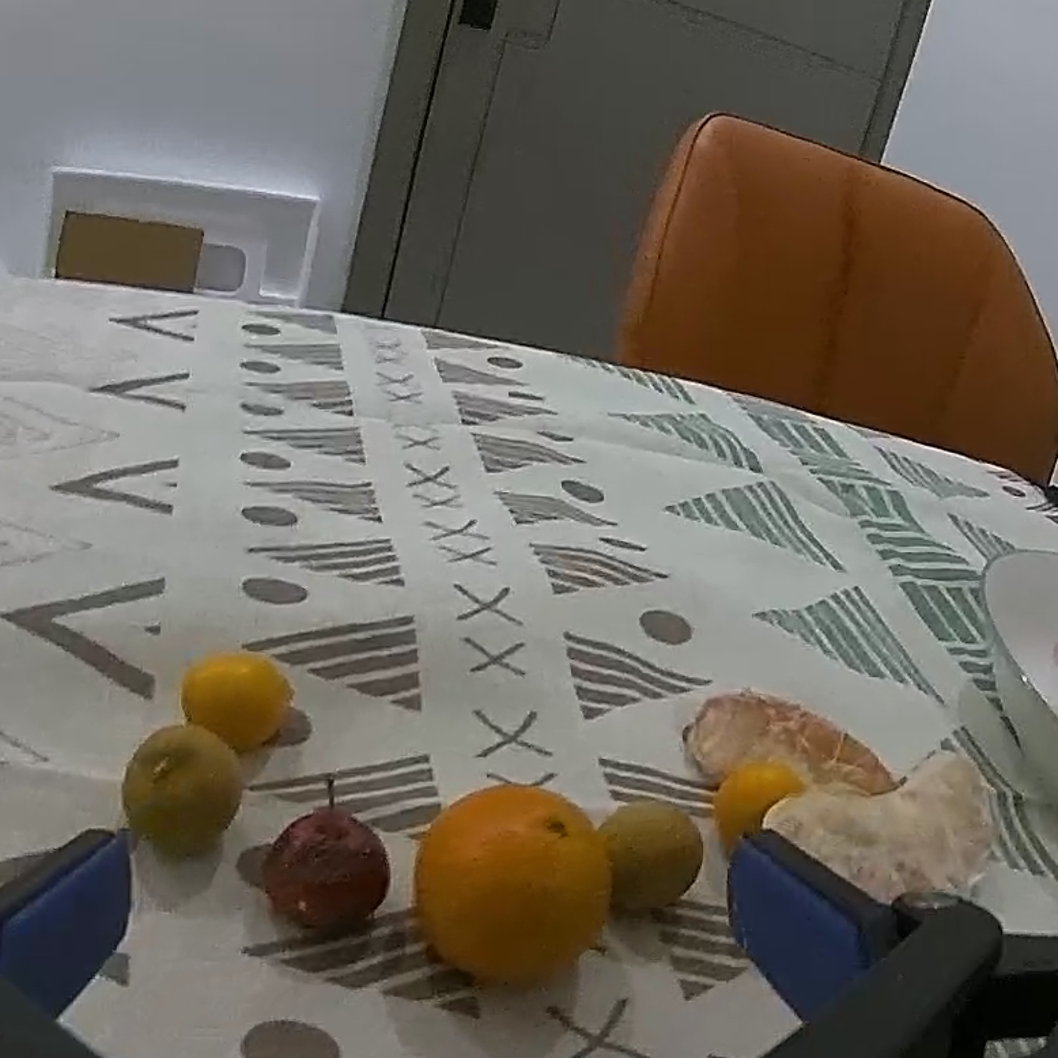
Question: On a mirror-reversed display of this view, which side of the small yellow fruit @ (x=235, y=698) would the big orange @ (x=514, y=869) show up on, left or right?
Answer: left

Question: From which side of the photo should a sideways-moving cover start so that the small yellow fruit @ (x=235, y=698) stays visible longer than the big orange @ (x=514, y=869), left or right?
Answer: right

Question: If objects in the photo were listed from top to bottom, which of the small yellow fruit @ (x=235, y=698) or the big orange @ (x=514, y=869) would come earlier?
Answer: the small yellow fruit

